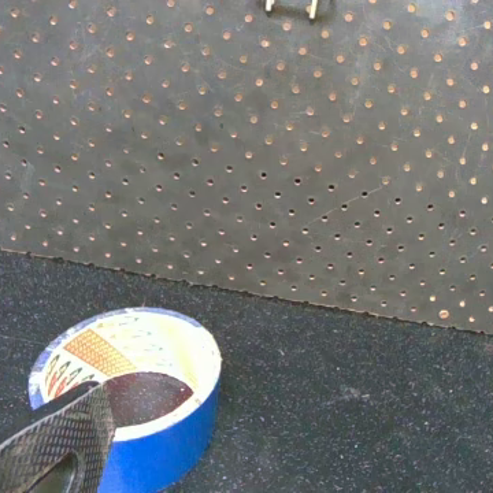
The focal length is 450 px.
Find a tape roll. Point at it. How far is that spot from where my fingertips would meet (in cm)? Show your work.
Where the fingertips would meet: pixel (310, 388), depth ≈ 9.9 cm
Tape roll: pixel (144, 349), depth ≈ 25.9 cm
Ahead = object depth − fingertip depth = 25.9 − 9.9 = 16.0 cm
Right of the fingertips ≈ -9.5 cm
Down from the fingertips ≈ 2.7 cm
Total distance = √(ahead² + right² + down²) = √(16.0² + (-9.5)² + 2.7²) = 18.8 cm
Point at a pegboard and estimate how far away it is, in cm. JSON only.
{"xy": [443, 163], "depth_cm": 32.8}
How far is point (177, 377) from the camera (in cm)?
26.6
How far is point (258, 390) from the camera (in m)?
0.284
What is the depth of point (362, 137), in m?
0.324
